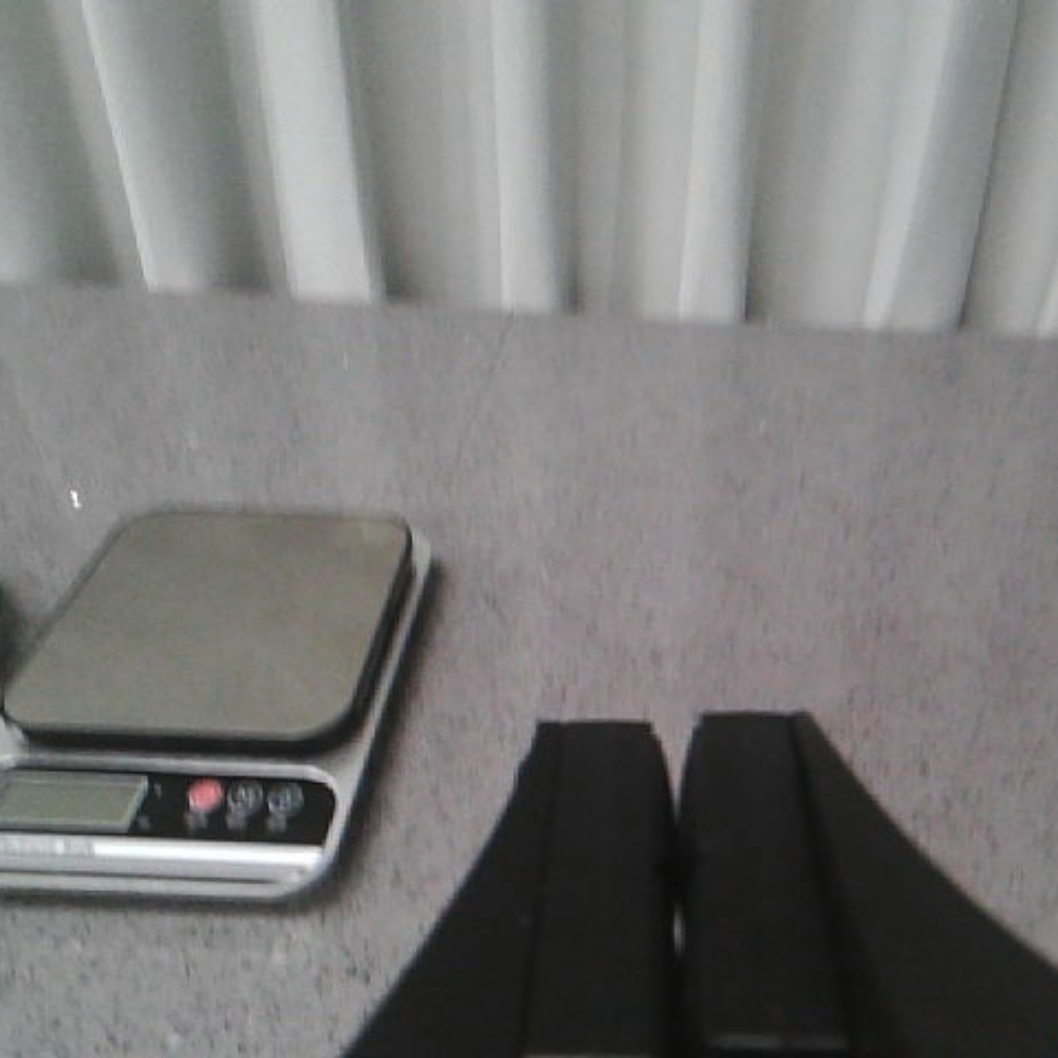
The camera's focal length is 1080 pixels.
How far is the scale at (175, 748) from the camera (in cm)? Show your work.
True size: about 14.2 cm
Opposite edges: (3, 697), (384, 710)
Size in the image = sqrt((384 - 3)^2 + (710 - 697)^2) = 381 px
Depth = focal length * true size / size in the image = 1080 * 14.2 / 381 = 40.3 cm
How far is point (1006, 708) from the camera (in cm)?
48.1
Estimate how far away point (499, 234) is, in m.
0.770
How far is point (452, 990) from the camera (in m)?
0.069
